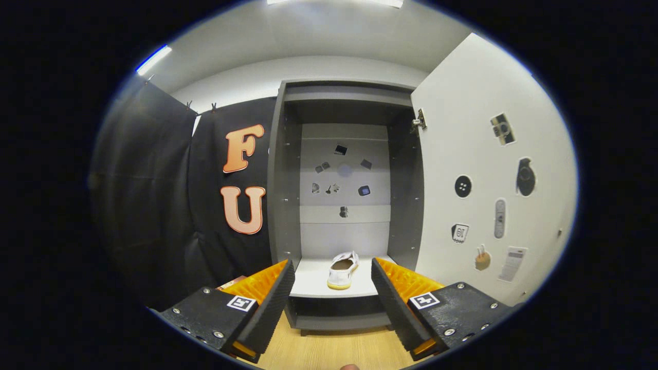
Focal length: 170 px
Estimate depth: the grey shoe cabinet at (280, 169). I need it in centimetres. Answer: Close to 37.8 cm.
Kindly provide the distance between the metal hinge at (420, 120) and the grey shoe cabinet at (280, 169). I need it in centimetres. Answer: I'd say 35.9 cm.
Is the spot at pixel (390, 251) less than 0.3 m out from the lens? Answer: Nope.
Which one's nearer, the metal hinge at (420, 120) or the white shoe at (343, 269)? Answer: The metal hinge is closer to the camera.
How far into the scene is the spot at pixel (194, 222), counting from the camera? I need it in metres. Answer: The camera is 0.763 m from the spot at pixel (194, 222).
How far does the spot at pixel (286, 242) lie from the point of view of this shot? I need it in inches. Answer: I'd say 16.1 in.
